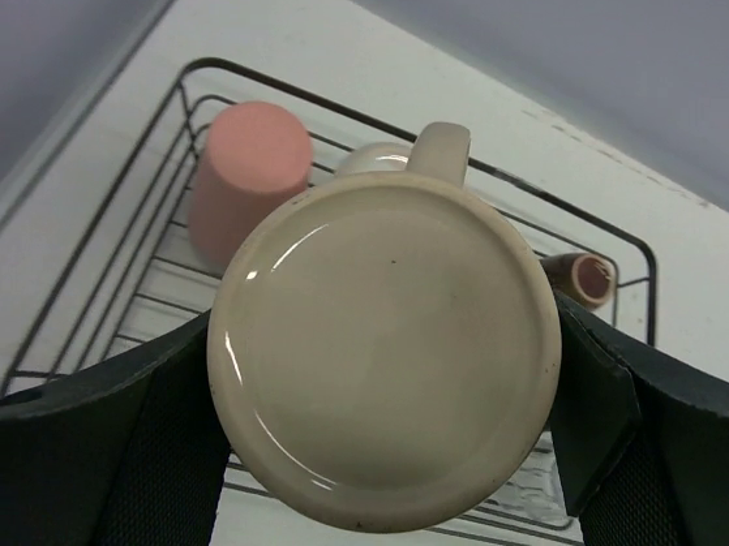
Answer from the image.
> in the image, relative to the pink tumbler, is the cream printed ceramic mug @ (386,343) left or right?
right
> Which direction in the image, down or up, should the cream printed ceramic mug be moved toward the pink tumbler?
up
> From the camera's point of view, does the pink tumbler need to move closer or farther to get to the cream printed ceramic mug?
closer
